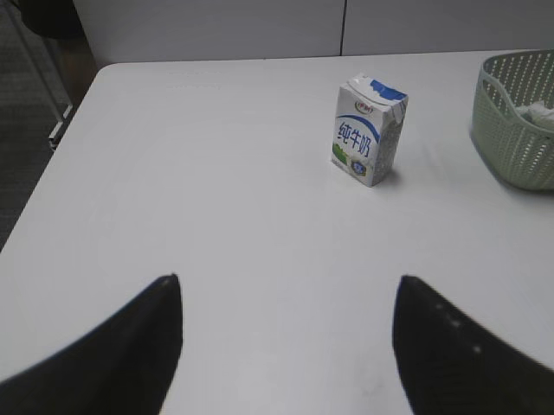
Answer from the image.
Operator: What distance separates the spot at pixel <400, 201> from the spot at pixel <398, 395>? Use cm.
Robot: 21.6 centimeters
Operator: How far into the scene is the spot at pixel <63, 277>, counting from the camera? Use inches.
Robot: 16.7 inches
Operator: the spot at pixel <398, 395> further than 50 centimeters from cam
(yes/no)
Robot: No
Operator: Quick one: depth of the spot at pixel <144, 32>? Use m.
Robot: 0.688 meters
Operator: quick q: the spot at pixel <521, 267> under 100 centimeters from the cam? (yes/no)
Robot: Yes
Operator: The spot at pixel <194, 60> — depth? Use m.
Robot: 0.724 meters
